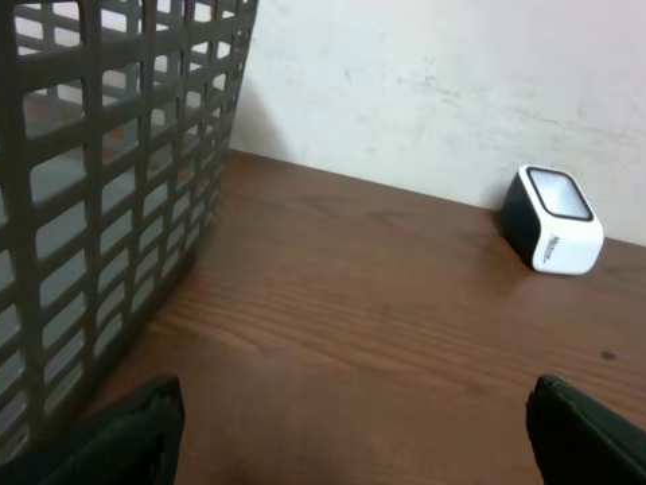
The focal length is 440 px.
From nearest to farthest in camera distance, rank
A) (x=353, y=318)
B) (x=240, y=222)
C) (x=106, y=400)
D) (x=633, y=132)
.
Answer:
(x=106, y=400) < (x=353, y=318) < (x=240, y=222) < (x=633, y=132)

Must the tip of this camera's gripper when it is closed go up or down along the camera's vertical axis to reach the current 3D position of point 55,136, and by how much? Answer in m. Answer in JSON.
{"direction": "up", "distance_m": 0.068}

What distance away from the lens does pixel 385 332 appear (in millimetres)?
367

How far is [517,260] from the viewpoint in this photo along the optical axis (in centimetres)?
51.3

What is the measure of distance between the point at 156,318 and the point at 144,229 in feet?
0.371

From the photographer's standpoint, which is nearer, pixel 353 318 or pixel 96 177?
pixel 96 177

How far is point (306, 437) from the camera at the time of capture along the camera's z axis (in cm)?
27.4

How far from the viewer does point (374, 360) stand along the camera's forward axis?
0.338 m

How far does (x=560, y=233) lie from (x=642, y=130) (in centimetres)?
21.8

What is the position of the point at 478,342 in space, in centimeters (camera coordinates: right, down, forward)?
(13.8, 8.9, 37.7)

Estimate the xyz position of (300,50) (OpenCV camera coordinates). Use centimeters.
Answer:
(-2.7, -23.8, 54.6)

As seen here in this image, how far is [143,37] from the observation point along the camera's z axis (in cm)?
18.0

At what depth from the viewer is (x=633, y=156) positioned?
55.8 cm

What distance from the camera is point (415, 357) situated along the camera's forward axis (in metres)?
0.348

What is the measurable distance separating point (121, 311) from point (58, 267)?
89 millimetres

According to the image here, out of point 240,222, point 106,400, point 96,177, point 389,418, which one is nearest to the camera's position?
point 96,177

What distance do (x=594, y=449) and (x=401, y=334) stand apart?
303mm

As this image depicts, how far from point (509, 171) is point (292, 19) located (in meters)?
0.346

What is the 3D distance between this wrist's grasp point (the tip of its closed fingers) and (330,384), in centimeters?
22.6

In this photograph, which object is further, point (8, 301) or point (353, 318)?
point (353, 318)

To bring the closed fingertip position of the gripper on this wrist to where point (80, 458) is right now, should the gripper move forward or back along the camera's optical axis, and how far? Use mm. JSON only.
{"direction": "back", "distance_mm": 30}

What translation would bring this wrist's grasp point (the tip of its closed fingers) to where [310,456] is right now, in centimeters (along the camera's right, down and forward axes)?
(-1.3, 9.5, 16.9)

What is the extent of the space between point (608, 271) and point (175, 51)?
1.832 ft

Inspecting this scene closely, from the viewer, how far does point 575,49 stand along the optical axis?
50.3cm

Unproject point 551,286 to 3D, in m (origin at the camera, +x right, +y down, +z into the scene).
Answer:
(0.259, 0.050, 0.478)

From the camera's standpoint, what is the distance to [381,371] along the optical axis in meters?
0.331

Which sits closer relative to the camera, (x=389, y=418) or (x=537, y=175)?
(x=389, y=418)
